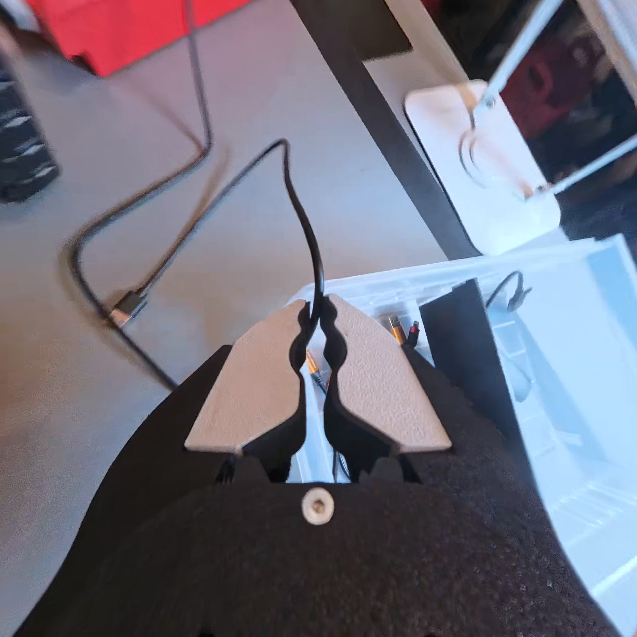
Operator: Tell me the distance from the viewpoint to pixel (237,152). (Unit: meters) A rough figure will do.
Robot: 0.26 m.
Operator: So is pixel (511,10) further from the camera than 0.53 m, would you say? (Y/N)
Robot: Y.
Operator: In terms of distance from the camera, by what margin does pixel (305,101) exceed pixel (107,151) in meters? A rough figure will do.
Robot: 0.06 m.
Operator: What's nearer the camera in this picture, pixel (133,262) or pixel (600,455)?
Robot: Pixel (133,262).
